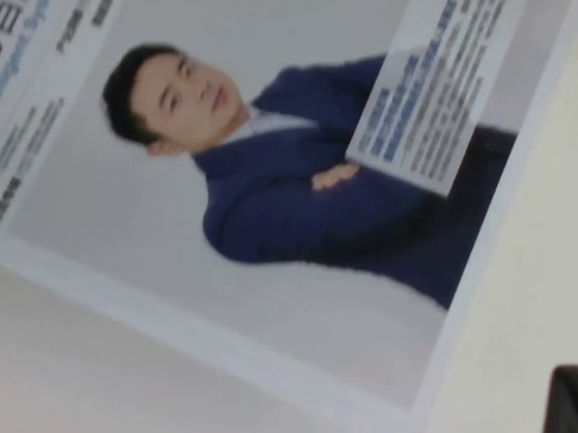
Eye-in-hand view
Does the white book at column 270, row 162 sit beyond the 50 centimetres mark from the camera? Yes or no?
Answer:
No.
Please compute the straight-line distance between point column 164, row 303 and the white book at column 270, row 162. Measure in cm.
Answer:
8.3
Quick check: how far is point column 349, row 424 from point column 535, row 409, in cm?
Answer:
10.1
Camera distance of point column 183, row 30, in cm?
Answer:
36.0
